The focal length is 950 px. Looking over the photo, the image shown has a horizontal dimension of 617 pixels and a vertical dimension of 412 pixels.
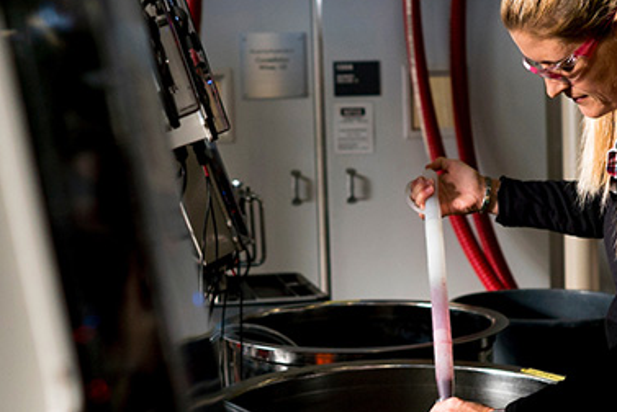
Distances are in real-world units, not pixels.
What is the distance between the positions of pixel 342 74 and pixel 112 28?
385cm

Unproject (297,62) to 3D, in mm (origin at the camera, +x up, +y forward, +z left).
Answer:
(615, 4071, 49)

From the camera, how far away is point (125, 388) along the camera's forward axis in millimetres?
283

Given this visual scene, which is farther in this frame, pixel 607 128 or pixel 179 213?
pixel 607 128

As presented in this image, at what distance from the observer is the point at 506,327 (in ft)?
6.05

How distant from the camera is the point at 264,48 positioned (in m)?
4.05

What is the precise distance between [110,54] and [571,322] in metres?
1.74

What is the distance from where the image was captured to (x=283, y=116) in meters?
4.08

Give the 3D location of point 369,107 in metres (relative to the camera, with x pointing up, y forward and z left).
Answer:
(0.43, 4.11, -0.26)

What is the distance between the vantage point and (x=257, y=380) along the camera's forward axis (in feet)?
4.41

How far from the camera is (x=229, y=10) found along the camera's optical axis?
13.2 ft

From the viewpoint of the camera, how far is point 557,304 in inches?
94.3

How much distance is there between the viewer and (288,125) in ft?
13.4

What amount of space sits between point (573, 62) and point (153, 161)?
43.6 inches

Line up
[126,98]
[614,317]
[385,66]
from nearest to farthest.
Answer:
[126,98], [614,317], [385,66]

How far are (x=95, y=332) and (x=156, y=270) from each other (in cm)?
3

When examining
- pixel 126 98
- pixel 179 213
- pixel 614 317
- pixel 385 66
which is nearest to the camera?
pixel 126 98

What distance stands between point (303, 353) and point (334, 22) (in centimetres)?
278

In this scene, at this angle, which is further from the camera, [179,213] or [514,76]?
[514,76]

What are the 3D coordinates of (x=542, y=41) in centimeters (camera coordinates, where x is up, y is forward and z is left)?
(23, 130, -32)

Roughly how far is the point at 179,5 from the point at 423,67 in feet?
9.21

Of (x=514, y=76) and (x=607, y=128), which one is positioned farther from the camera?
(x=514, y=76)

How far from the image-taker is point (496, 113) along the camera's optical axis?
415 cm
